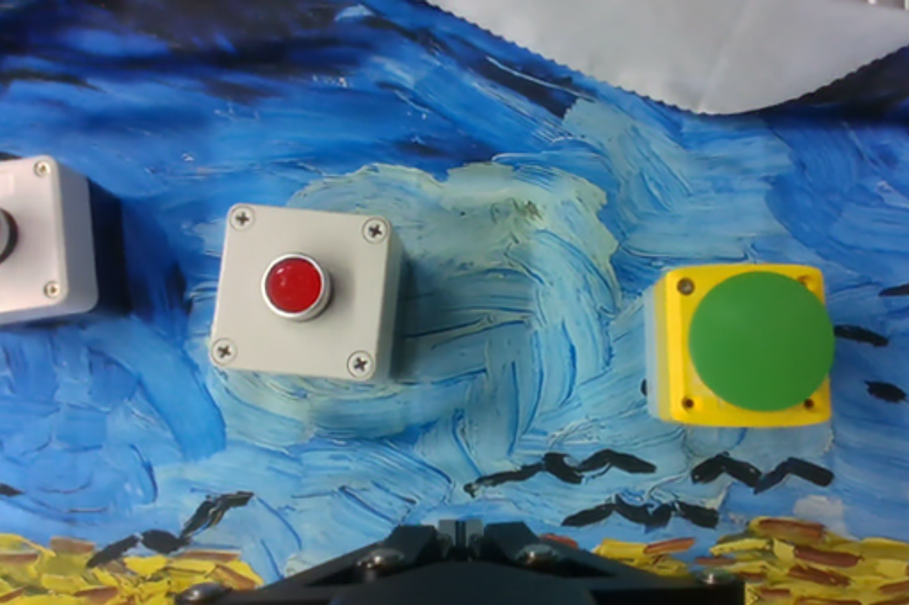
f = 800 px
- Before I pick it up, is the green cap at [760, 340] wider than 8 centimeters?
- No.
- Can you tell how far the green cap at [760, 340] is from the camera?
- 343 millimeters from the camera.
